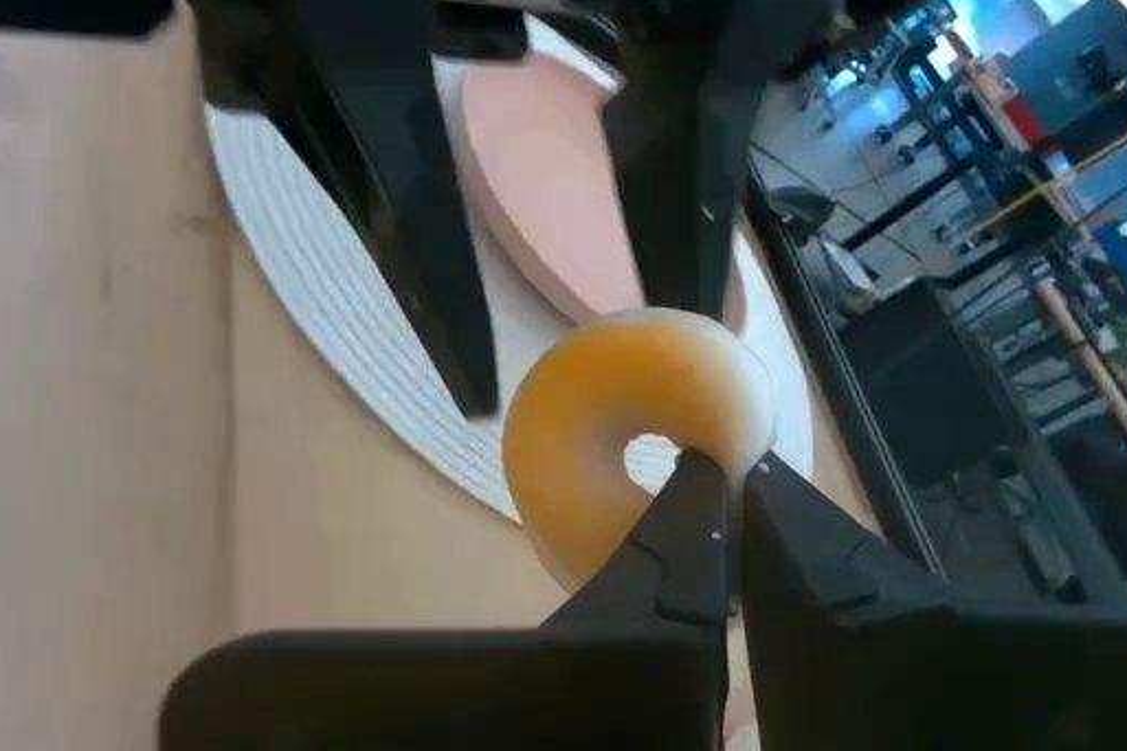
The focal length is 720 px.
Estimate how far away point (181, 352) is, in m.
0.20
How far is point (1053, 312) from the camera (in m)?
2.31
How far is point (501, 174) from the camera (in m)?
0.31
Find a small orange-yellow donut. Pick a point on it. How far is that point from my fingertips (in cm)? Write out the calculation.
Where the fingertips would meet: at (726, 483), depth ≈ 10.9 cm
Small orange-yellow donut: at (653, 374), depth ≈ 10.6 cm
Ahead = object depth − fingertip depth = 10.6 − 10.9 = -0.3 cm
Right of the fingertips ≈ -1.1 cm
Down from the fingertips ≈ -1.7 cm
Total distance = √(ahead² + right² + down²) = √((-0.3)² + (-1.1)² + (-1.7)²) = 2.0 cm
